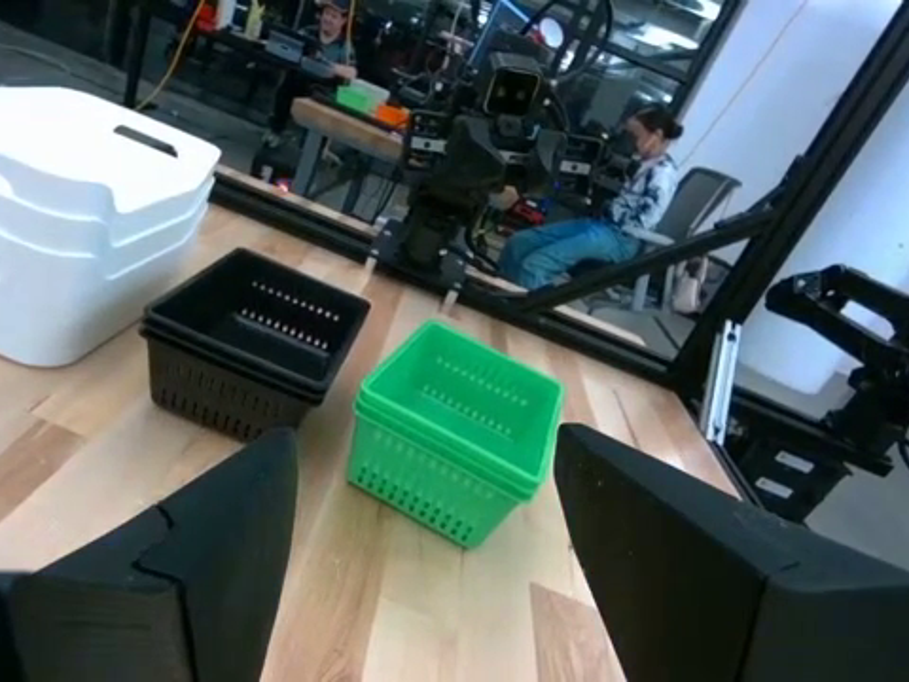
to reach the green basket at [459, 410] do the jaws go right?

Yes

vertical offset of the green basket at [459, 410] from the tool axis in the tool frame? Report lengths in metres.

down: 0.157

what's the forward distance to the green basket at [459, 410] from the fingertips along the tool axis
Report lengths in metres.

0.345

